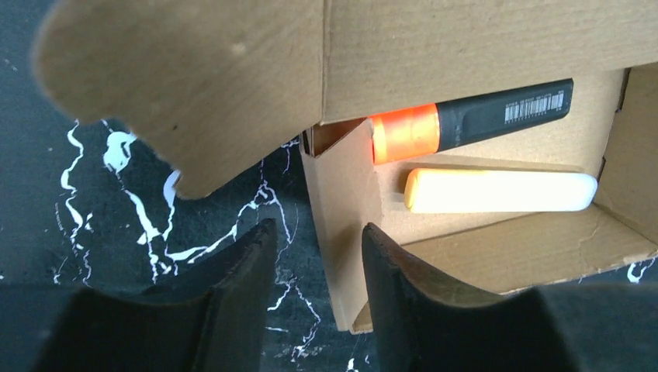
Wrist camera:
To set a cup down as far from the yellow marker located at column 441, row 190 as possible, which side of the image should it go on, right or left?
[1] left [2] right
[1]
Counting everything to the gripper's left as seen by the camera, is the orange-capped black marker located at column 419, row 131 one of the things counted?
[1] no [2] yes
[1]
